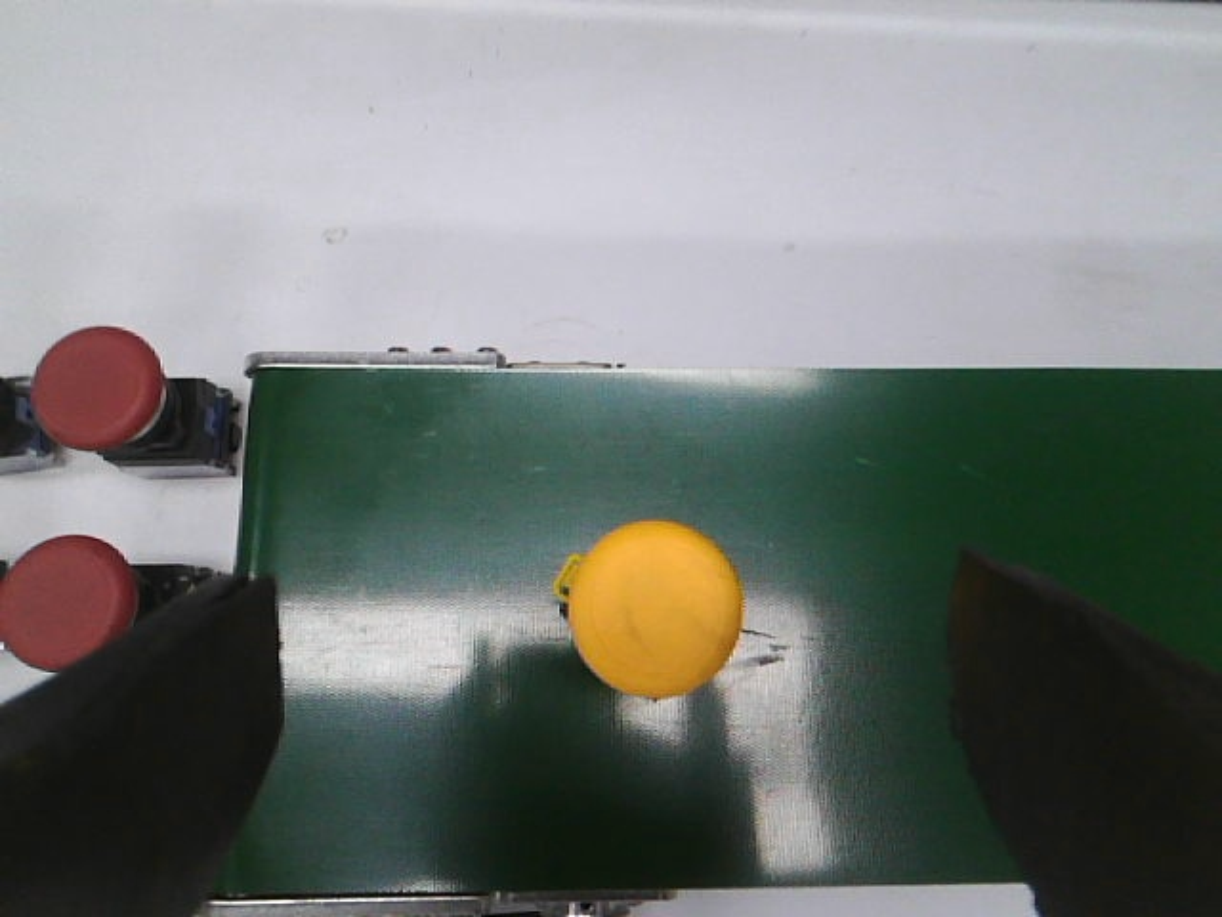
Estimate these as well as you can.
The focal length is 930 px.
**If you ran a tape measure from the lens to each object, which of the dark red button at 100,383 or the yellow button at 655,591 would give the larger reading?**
the dark red button

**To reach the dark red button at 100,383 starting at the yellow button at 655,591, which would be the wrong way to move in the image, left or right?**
right

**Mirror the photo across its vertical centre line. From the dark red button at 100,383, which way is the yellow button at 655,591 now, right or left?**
left

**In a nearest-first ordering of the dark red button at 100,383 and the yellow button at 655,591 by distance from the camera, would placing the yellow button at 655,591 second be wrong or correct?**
wrong

